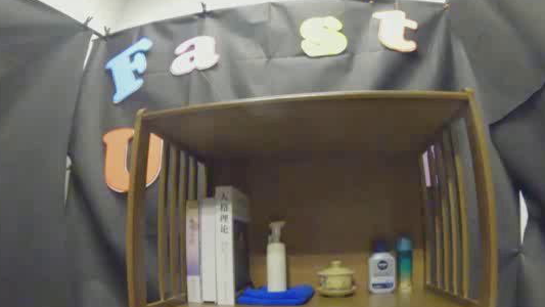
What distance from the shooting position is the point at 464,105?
466mm

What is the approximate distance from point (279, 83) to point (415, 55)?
0.577 m

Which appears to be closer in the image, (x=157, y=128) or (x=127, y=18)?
(x=157, y=128)

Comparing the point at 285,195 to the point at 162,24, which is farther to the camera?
the point at 162,24

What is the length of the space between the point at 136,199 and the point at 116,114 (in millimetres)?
999

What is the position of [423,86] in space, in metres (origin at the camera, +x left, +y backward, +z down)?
(-0.565, -1.146, -0.318)

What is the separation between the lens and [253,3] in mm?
1611

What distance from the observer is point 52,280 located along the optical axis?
0.935 meters

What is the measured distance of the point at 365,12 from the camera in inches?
53.97

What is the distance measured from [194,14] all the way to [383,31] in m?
0.935

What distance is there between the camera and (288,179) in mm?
810

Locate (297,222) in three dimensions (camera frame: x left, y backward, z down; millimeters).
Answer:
(-58, -770, 188)

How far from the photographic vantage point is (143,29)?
4.980ft

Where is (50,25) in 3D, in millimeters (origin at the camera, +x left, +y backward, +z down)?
(1051, -1179, -781)

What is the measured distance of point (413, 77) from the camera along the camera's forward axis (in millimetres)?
1187

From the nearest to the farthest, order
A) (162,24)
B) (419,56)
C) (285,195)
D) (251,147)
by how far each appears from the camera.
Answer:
(251,147) < (285,195) < (419,56) < (162,24)

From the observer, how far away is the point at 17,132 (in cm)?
97.5

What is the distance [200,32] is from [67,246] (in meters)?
1.239

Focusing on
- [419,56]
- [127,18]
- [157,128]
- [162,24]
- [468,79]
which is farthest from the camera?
[127,18]

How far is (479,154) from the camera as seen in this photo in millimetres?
417

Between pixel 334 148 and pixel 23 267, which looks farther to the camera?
pixel 23 267

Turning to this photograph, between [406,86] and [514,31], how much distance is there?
521 millimetres

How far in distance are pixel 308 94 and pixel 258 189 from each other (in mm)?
383
